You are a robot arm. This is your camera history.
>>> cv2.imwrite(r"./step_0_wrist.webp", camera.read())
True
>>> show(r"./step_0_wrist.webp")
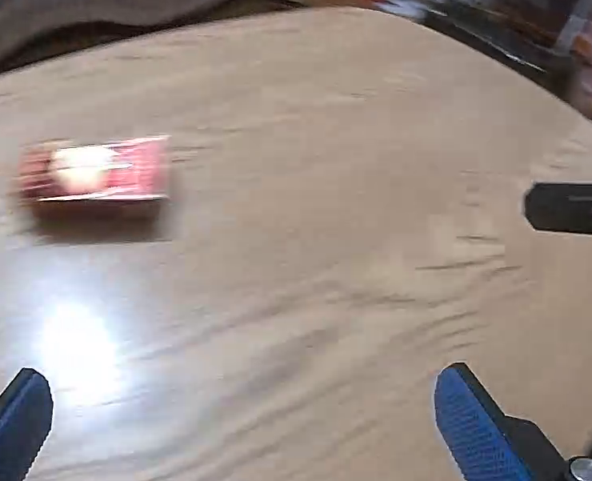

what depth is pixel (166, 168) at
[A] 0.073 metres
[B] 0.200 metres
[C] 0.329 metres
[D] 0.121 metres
C
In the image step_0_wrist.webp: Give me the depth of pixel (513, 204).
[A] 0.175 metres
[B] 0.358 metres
B
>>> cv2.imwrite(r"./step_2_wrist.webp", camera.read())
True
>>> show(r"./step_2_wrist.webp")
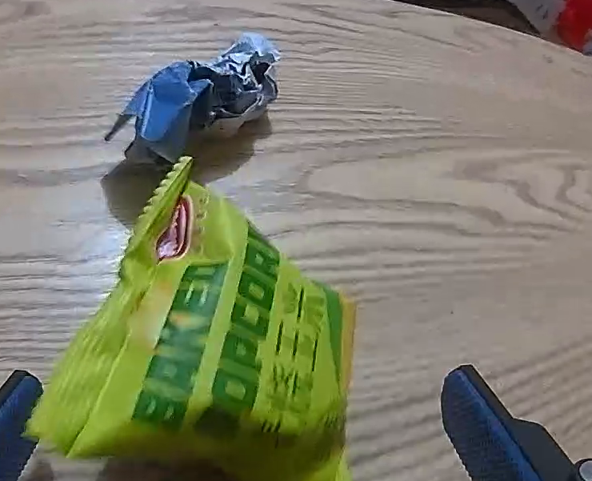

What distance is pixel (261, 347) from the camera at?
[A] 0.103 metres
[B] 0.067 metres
A
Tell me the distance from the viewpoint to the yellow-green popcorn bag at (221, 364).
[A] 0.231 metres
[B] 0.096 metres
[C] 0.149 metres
B
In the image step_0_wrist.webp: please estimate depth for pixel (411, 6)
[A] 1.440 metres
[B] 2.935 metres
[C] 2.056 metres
C
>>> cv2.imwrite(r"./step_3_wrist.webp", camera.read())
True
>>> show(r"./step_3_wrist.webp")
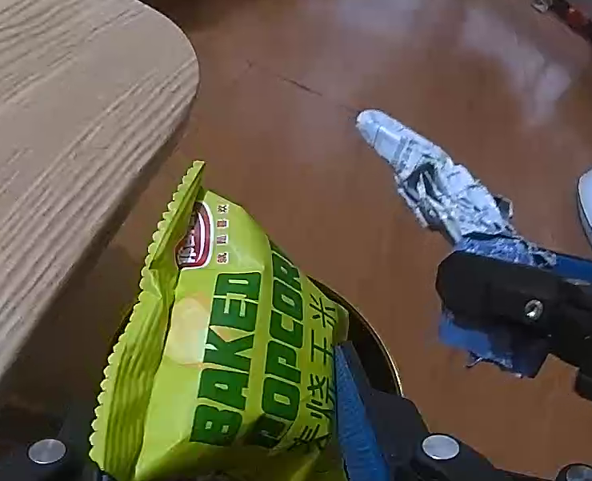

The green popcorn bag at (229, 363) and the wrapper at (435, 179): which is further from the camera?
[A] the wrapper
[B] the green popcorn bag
A
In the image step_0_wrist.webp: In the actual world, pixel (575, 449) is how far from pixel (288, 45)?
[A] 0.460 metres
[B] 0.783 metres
A
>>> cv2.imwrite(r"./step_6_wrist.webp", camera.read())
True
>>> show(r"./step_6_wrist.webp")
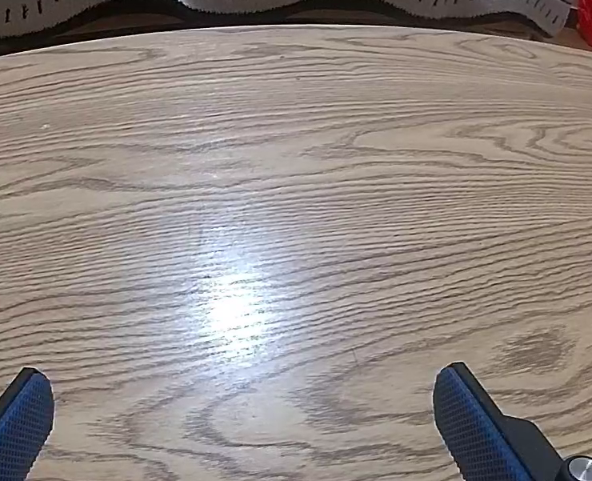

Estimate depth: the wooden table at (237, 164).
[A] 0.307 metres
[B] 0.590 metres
A
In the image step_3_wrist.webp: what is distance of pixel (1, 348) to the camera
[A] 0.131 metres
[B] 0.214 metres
A
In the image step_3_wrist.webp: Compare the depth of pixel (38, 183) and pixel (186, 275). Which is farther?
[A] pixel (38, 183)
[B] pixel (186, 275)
A
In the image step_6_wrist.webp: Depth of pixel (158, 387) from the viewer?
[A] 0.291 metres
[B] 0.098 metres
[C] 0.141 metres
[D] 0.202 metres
D
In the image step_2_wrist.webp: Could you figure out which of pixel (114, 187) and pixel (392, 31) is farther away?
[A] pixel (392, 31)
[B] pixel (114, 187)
A
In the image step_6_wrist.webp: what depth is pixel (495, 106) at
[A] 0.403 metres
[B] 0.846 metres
A
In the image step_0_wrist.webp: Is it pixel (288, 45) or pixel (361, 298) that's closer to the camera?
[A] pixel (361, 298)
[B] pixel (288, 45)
A
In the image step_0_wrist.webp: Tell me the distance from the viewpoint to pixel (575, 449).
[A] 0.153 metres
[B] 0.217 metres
B
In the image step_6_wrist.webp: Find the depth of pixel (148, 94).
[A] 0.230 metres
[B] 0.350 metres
B
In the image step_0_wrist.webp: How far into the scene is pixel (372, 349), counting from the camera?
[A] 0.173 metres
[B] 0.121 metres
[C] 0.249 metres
C
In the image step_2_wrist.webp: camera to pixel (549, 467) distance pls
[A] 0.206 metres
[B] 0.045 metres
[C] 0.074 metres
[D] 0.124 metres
C
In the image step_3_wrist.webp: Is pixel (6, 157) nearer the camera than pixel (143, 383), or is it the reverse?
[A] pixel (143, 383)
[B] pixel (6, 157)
A
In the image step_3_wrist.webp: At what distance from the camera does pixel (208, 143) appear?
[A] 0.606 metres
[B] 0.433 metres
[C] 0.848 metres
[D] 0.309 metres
C
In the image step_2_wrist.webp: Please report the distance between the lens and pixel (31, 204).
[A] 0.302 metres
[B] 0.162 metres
B
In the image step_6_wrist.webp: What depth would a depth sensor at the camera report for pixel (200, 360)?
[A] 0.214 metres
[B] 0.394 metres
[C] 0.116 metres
A
